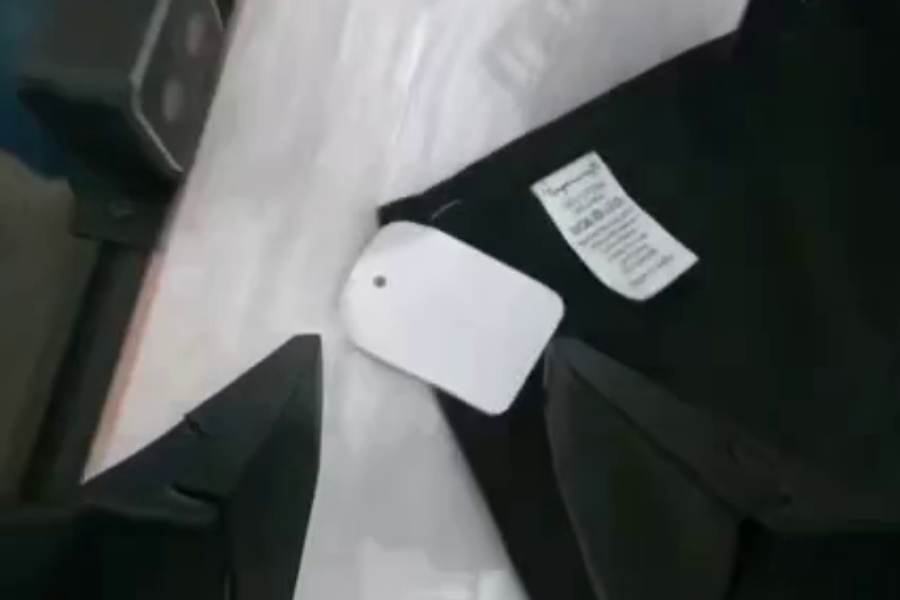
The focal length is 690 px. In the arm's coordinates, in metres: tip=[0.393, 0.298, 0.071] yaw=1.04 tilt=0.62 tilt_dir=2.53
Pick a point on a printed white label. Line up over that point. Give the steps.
Printed white label: pixel (617, 225)
Spot straight below the gripper: (400, 384)
Error right in the image ~ 0.065 m
Error up in the image ~ 0.046 m
Image right, in the arm's axes = (cos(yaw), sin(yaw)) = (cos(1.04), sin(1.04)) = (0.506, 0.862)
Image up, in the arm's axes = (-sin(yaw), cos(yaw)) = (-0.862, 0.506)
Move = error right * image right + error up * image up = 0.065 * (0.506, 0.862) + 0.046 * (-0.862, 0.506) = (-0.007, 0.079) m
Target = tip + move = (0.393, 0.298) + (-0.007, 0.079) = (0.386, 0.377) m
Length of the move = sqrt((-0.007)**2 + 0.079**2) = 0.079 m
Lined up before the move (within 0.02 m)? 0.079 >= 0.02, so no
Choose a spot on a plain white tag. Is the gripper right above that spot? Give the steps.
Plain white tag: pixel (447, 312)
Spot straight below the gripper: (400, 384)
Error right in the image ~ 0.013 m
Error up in the image ~ 0.019 m
Image right, in the arm's axes = (cos(yaw), sin(yaw)) = (cos(1.04), sin(1.04)) = (0.506, 0.862)
Image up, in the arm's axes = (-sin(yaw), cos(yaw)) = (-0.862, 0.506)
Move = error right * image right + error up * image up = 0.013 * (0.506, 0.862) + 0.019 * (-0.862, 0.506) = (-0.010, 0.021) m
Target = tip + move = (0.393, 0.298) + (-0.010, 0.021) = (0.383, 0.319) m
Length of the move = sqrt((-0.010)**2 + 0.021**2) = 0.023 m
Lined up (within 0.02 m)? 0.023 >= 0.02, so no
